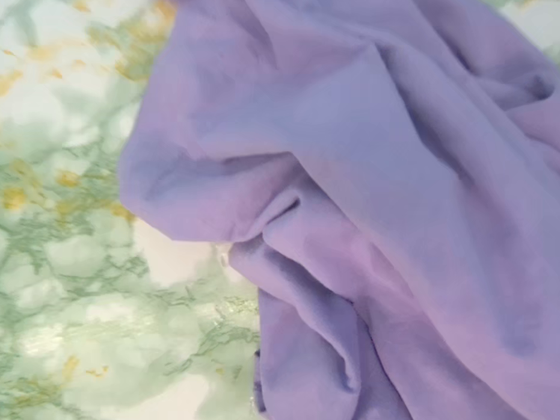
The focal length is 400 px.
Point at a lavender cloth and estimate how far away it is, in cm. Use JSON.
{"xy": [384, 153], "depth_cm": 15.9}
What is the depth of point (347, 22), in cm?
20.2
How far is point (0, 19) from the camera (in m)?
0.249
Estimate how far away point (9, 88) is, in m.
0.247
